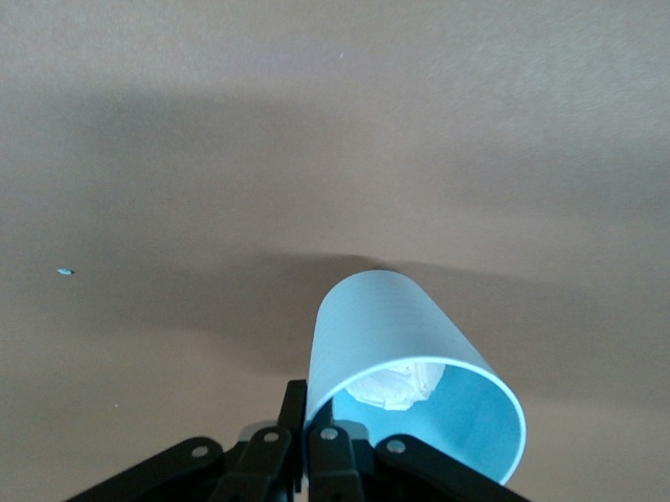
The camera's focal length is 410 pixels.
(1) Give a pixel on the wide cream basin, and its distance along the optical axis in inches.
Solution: Wide cream basin not found.
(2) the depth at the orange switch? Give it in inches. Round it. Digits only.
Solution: No orange switch in view.
